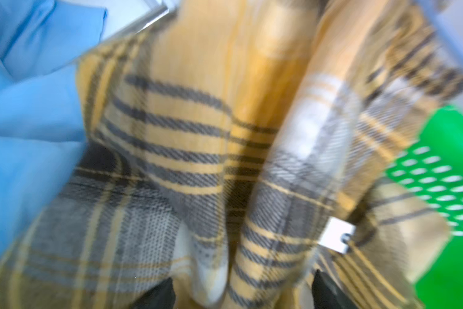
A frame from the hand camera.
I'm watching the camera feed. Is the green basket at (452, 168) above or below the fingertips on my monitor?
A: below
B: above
B
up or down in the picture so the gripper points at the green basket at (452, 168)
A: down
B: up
B
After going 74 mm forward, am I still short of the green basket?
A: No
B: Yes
A
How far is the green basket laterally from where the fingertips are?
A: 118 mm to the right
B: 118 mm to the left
A
